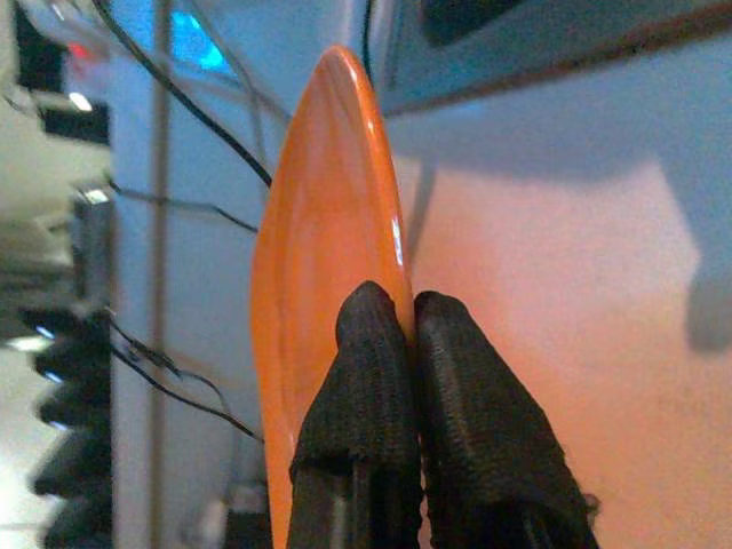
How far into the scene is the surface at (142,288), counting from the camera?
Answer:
About 47.1 cm from the camera.
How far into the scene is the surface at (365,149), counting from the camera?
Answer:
About 10.5 cm from the camera.
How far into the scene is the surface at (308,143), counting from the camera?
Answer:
About 19.1 cm from the camera.
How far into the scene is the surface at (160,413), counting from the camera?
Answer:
About 52.9 cm from the camera.
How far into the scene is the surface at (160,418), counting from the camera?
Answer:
About 53.2 cm from the camera.
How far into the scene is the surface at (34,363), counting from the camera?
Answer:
About 47.7 cm from the camera.
